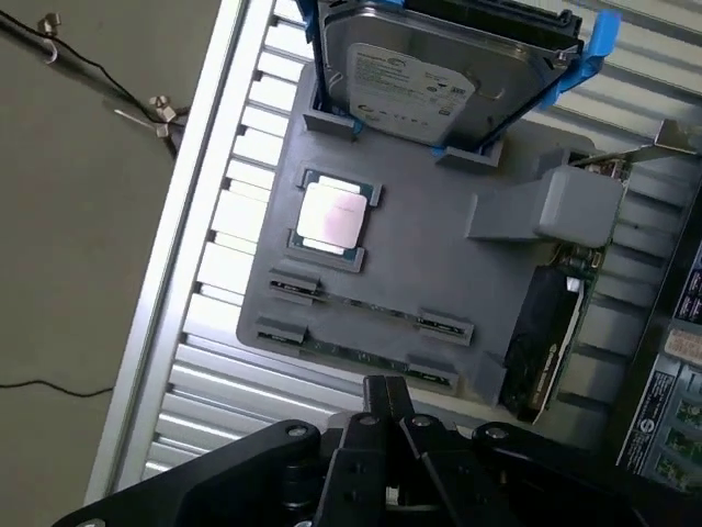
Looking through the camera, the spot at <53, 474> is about 124.7 cm away.
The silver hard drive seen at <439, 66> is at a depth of 18.4 cm.
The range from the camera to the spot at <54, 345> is 121.6 cm.
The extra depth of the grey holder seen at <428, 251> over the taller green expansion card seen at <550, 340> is 6.9 cm.
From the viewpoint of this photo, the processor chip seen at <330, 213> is 29.5 cm away.
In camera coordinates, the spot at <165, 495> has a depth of 7.8 cm.
